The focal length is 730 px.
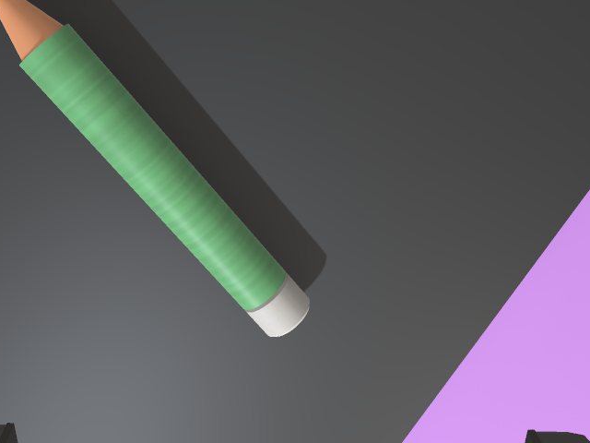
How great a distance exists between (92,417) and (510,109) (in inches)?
6.53

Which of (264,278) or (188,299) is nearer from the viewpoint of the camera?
(264,278)

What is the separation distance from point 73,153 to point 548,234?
0.447 ft

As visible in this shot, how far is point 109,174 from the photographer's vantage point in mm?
206

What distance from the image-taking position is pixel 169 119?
0.198 meters

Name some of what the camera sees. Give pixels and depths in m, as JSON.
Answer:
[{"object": "marker", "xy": [152, 165], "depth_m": 0.187}]

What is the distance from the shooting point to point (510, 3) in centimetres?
18.2

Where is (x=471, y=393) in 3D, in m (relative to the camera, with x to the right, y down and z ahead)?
(0.057, 0.056, 0.237)

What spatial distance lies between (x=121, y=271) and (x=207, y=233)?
4.0 centimetres

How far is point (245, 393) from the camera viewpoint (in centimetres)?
23.7

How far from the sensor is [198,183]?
0.194 metres

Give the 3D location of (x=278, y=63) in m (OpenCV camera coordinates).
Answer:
(-0.004, -0.041, 0.190)

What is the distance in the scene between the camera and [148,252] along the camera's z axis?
216 millimetres

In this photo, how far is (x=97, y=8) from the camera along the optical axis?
186mm

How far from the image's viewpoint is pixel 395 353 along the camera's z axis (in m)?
0.228

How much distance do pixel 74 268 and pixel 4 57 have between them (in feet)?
0.213

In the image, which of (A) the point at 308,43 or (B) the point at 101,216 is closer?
(A) the point at 308,43
